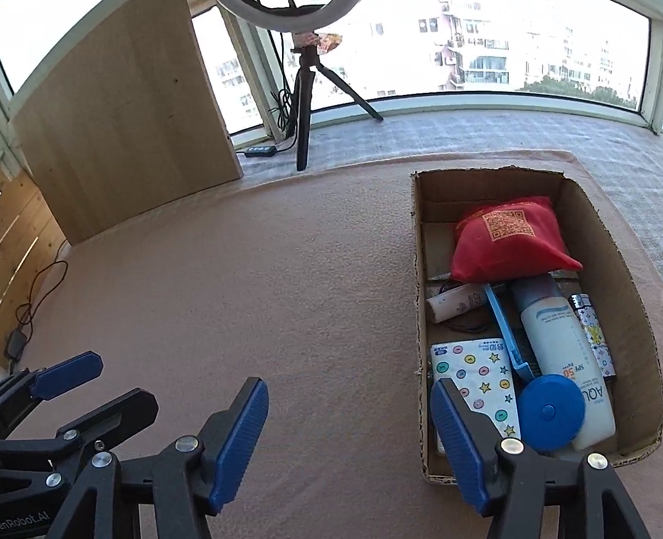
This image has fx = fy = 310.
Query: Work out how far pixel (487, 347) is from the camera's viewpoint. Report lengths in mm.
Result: approx. 183 mm
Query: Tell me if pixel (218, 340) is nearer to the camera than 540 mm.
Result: yes
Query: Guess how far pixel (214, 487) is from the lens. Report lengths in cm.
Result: approx. 5.9 cm
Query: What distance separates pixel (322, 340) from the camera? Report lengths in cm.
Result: approx. 26.3 cm
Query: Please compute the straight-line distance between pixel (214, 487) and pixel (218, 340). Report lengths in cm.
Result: approx. 24.7 cm
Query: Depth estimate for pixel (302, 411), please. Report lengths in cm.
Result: approx. 22.5 cm
